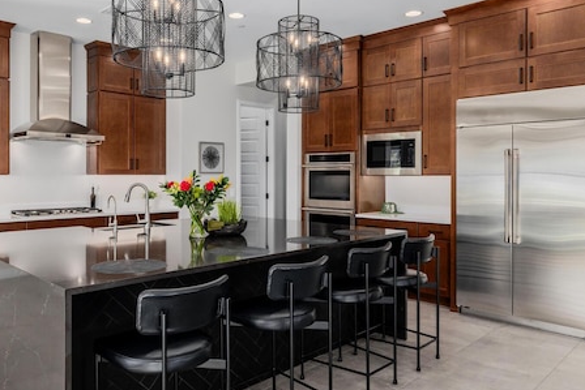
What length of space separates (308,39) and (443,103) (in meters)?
2.24

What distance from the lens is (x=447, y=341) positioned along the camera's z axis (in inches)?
164

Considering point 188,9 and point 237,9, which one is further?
point 237,9

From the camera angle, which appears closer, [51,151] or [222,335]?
[222,335]

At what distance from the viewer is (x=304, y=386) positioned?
3.11 metres

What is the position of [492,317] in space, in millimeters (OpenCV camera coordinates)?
(1821, 1118, 4807)

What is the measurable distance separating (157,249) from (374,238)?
59.8 inches

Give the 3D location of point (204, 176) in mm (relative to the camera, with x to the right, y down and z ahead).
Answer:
(-1268, -264, 7091)

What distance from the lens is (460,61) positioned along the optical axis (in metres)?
4.95

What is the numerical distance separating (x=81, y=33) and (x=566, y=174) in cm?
505

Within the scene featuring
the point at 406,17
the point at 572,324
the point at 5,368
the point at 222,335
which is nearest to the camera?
the point at 5,368

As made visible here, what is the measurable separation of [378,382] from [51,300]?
2151 mm

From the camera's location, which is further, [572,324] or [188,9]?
[572,324]

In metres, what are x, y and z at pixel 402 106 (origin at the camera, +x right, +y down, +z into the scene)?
(1.21, -0.99, 5.65)

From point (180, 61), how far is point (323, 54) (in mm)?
1255

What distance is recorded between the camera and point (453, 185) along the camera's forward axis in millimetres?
4997

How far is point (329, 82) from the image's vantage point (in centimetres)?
401

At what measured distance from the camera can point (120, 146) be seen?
19.7ft

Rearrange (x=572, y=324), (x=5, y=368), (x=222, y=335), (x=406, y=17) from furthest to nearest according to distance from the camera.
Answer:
(x=406, y=17) > (x=572, y=324) > (x=222, y=335) > (x=5, y=368)

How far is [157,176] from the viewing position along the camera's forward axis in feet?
21.6

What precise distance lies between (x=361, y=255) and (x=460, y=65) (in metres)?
2.79

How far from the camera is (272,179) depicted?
829cm

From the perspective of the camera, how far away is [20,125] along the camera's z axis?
5.26 metres
